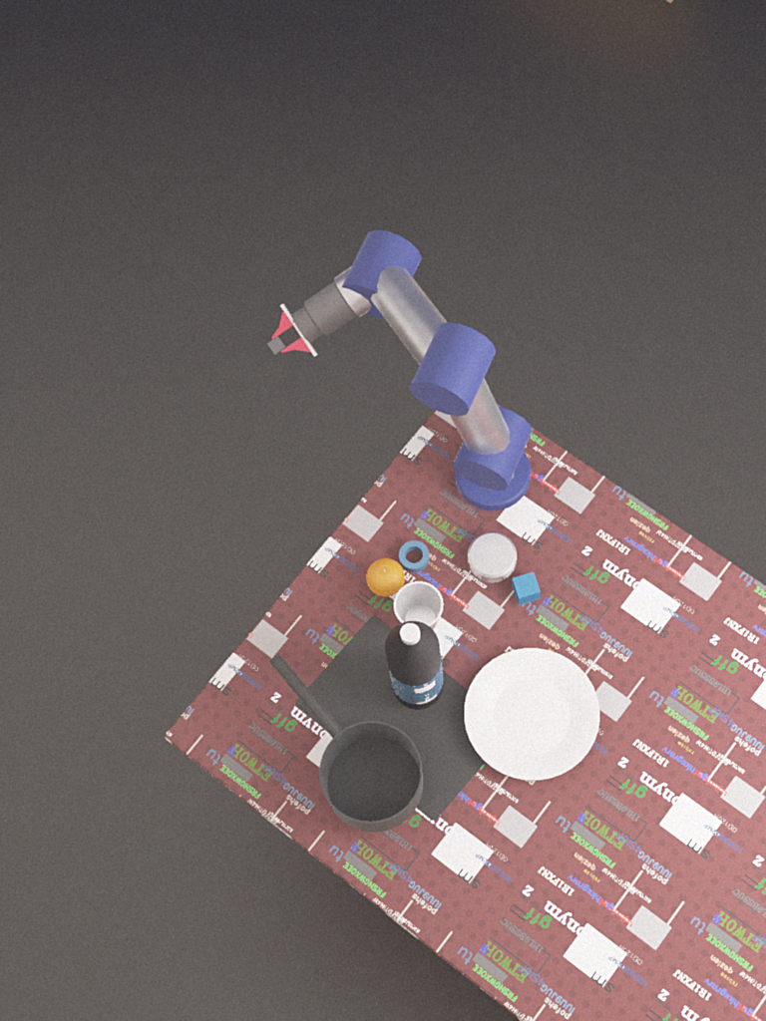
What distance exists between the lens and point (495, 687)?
9.685ft

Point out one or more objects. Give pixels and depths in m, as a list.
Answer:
- cup (419, 603): 3.015 m
- plate (532, 714): 2.936 m

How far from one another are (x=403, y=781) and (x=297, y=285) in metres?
1.614

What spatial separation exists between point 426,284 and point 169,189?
2.287 feet

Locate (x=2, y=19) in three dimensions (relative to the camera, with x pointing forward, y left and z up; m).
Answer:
(4.485, 0.991, 1.279)

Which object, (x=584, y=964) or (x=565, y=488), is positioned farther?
(x=565, y=488)

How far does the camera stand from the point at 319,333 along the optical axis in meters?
2.938

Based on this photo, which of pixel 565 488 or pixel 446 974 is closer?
pixel 565 488

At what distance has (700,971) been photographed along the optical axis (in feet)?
9.099

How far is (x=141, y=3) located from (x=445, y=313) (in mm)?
1211

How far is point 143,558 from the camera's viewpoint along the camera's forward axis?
3924 millimetres

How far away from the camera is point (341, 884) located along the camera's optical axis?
3.634 meters

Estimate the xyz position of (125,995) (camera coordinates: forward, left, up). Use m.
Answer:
(3.580, 0.536, -1.009)

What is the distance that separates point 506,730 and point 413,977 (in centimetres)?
87.5

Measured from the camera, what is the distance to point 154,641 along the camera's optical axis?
12.638 ft

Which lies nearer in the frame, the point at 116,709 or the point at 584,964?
the point at 584,964

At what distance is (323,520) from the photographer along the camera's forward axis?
3.931 metres

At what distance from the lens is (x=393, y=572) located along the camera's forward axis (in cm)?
298.5
